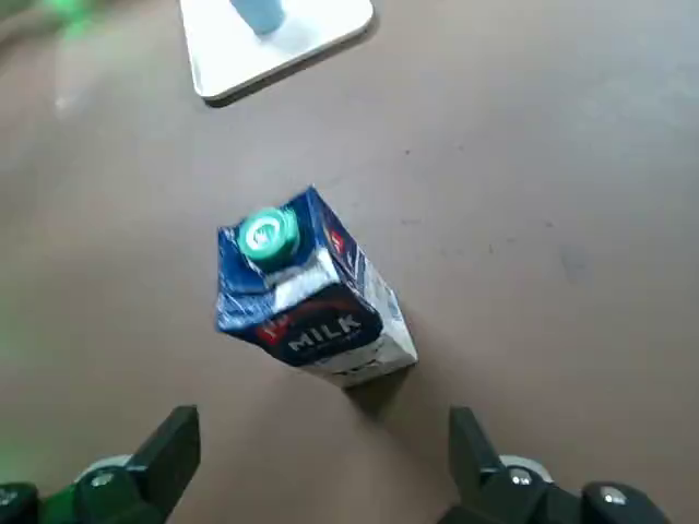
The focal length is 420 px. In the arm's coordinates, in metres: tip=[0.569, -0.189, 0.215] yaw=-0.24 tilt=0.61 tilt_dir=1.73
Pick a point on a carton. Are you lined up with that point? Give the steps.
Carton: at (310, 290)
Where the gripper would land if it went straight down: (412, 439)
Offset right in the picture ≈ -0.016 m
Offset up in the picture ≈ 0.057 m
Picture right, in the arm's axes = (cos(yaw), sin(yaw)) = (cos(-0.24), sin(-0.24)) = (0.971, -0.238)
Picture up, in the arm's axes = (-sin(yaw), cos(yaw)) = (0.238, 0.971)
Move = offset right * picture right + offset up * picture up = -0.016 * (0.971, -0.238) + 0.057 * (0.238, 0.971) = (-0.002, 0.059) m
Goal = tip + move = (0.569, -0.189) + (-0.002, 0.059) = (0.567, -0.130) m
Length of the move = sqrt((-0.002)^2 + 0.059^2) = 0.059 m
Lined up (within 0.02 m)? 0.059 >= 0.02, so no
